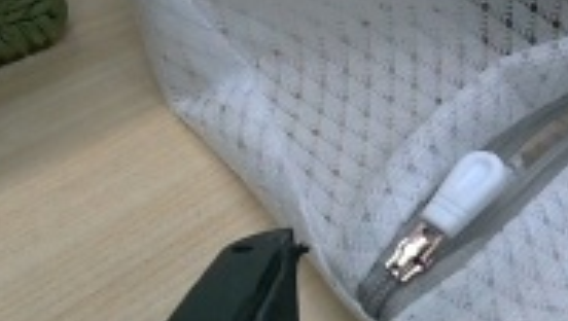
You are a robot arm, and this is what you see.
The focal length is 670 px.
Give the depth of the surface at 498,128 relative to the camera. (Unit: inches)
5.7 inches

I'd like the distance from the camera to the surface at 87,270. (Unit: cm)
15.0 centimeters

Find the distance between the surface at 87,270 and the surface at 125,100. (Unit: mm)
50 millimeters

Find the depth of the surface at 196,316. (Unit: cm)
7.2 centimeters

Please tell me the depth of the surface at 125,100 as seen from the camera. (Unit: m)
0.183 meters

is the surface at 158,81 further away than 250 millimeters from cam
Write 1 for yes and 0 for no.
0

